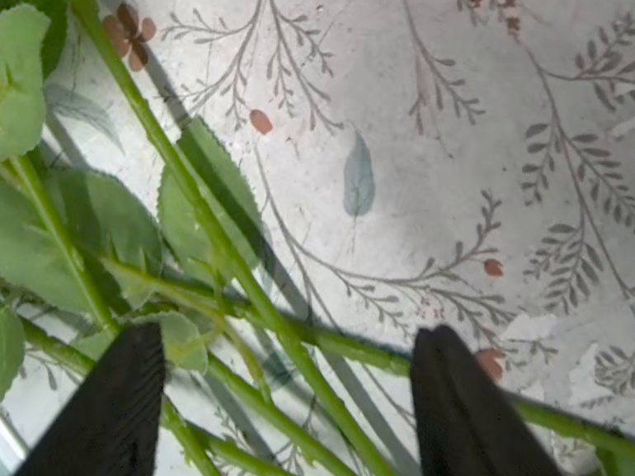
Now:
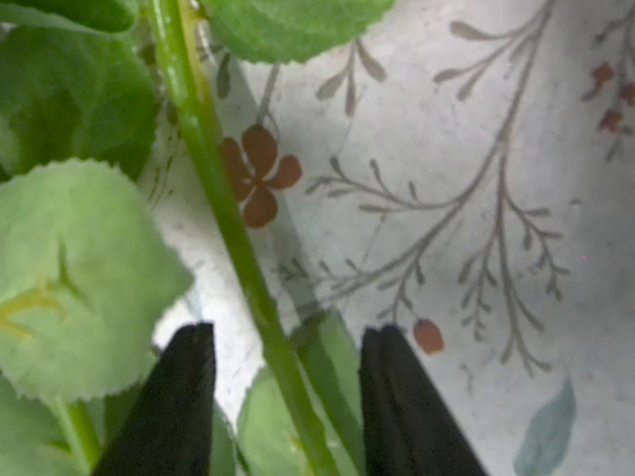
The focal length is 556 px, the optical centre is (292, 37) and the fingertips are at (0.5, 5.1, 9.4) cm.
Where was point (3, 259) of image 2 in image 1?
out of view
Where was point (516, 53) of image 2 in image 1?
out of view
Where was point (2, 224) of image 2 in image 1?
out of view
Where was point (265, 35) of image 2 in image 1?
out of view
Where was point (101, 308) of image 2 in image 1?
[28, 89]
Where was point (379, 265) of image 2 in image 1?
[217, 78]
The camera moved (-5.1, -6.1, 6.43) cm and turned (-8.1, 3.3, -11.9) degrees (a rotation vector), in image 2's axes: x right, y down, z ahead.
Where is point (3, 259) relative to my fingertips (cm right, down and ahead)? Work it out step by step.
Match in image 1: out of view, so can't triangulate
Depth by eye: about 8.2 cm
Right of the camera: about -4.3 cm
Down from the camera: about 3.1 cm
From the fingertips = (right, down, depth) - fingertips = (-4.3, 3.1, 8.2) - (0.5, 5.1, 9.4) = (-4.8, -2.0, -1.2) cm
If I closed now, would that point be between the fingertips? no
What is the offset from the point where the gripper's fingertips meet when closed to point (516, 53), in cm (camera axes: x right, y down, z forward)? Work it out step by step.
Match in image 1: out of view, so can't triangulate
Depth by eye: about 9.8 cm
Right of the camera = (x - centre x) * depth / focal length = (516 - 292) * 9.8 / 556 = 3.9 cm
Down from the camera = (y - centre y) * depth / focal length = (53 - 37) * 9.8 / 556 = 0.3 cm
From the fingertips = (right, down, depth) - fingertips = (3.9, 0.3, 9.8) - (0.5, 5.1, 9.4) = (3.4, -4.8, 0.4) cm
If I closed now, would that point be between the fingertips? no
